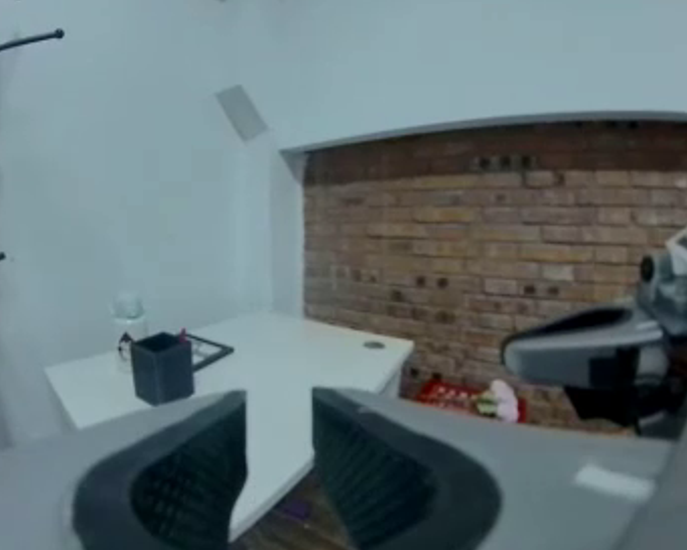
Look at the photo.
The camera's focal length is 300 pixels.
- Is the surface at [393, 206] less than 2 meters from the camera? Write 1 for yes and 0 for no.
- 1
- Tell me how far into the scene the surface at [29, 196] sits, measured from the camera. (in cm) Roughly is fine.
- 46 centimeters.
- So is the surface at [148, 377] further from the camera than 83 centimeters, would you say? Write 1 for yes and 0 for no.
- 0
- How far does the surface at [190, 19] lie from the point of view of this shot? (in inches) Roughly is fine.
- 31 inches.
